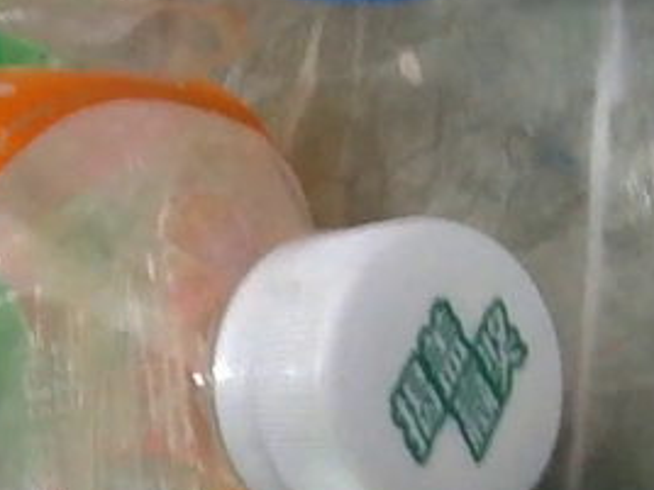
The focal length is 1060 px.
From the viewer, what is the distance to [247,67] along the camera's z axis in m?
0.186

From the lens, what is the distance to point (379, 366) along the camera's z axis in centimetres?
9.8

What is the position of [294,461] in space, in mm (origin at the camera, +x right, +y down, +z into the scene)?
(-3, 20, 99)

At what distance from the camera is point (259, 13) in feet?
0.595

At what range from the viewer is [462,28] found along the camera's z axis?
0.145m

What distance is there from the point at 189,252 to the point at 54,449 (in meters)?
0.028

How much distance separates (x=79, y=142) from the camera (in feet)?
0.422

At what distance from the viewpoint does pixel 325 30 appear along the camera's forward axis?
170 mm

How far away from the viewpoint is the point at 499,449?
0.104 metres

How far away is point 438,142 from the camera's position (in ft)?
0.485

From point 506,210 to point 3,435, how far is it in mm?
67

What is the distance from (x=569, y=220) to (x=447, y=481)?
0.136ft

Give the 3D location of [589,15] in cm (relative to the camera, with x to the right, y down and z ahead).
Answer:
(2.9, -2.6, 12.8)

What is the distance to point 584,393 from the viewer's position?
0.416ft

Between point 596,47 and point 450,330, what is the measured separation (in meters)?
0.043

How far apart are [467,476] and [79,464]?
45 mm

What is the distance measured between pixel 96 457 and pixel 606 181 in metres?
0.065

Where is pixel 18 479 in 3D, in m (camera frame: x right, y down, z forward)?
(-0.036, 0.027, 0.119)
